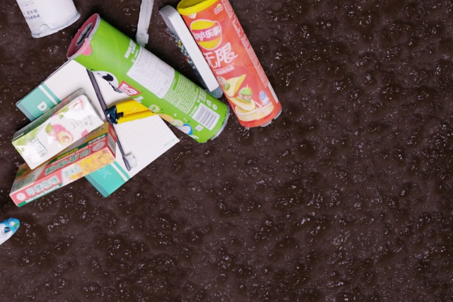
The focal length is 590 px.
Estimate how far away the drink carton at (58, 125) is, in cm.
83.5
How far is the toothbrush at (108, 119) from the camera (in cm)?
86.3
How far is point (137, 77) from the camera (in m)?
0.78
